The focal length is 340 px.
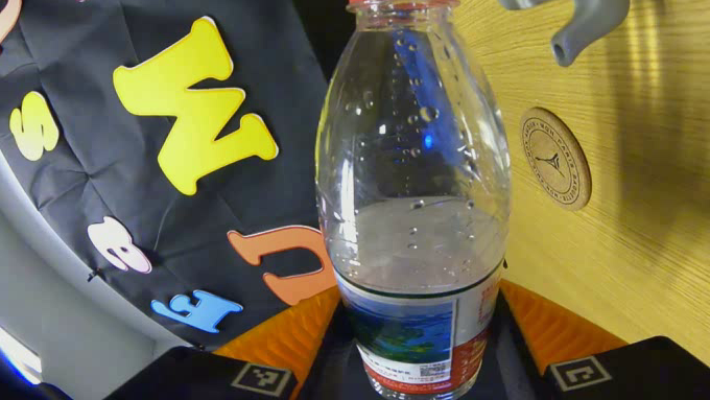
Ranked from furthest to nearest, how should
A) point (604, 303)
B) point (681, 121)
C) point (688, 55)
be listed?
point (604, 303) > point (681, 121) > point (688, 55)

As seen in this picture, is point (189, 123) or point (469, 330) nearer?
point (469, 330)

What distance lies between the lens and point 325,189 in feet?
0.317

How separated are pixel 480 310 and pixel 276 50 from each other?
58.1cm

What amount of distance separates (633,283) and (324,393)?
250 mm

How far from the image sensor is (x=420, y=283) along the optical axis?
0.091m

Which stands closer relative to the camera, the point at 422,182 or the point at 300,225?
the point at 422,182

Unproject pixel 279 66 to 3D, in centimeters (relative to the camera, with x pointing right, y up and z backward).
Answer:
(-14.6, 26.3, -54.7)

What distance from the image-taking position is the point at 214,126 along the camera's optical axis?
60.6cm

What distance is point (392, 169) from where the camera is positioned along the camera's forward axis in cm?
8.3

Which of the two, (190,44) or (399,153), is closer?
(399,153)

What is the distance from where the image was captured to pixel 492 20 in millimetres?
223

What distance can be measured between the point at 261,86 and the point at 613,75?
56.4cm

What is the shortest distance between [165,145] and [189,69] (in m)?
0.189

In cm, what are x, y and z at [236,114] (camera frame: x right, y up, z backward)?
(-23.3, 17.4, -59.4)

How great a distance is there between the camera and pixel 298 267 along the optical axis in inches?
31.51

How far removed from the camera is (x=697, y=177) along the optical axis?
0.095 meters

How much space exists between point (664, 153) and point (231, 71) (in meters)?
0.639

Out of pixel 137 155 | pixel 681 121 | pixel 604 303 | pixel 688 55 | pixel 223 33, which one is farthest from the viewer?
pixel 137 155

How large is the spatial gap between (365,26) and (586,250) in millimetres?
301

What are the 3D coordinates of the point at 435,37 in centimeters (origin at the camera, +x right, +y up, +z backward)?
(2.0, 4.9, -7.7)

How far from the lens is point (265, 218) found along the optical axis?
2.351 ft

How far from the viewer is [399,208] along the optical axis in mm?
85
